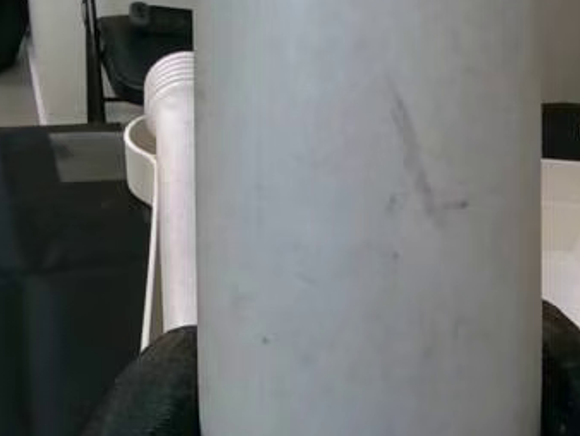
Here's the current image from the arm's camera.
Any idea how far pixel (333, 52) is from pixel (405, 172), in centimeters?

Roughly 1.2 cm.

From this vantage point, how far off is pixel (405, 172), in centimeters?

Roughly 6.1 cm.

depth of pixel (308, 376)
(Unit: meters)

Roughly 0.061 m.

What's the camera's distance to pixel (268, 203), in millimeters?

Roughly 63 mm.

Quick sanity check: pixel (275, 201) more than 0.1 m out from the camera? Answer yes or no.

No.

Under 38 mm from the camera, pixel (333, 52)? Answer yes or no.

No.

